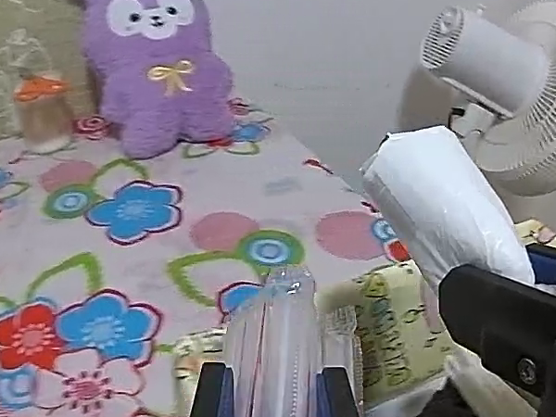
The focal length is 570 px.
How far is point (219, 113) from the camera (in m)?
0.56
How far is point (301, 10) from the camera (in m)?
0.70
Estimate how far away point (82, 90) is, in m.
0.63
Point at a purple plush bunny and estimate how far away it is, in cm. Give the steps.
Position in the image: (148, 44)
Edge pixels: (96, 71), (210, 38)
Apparent span = √((210 - 96)² + (71 - 38)²) = 119 px
Real span ≈ 12.0 cm
Distance = focal length × real span / apparent span = 570 × 12.0 / 119 = 57.5 cm
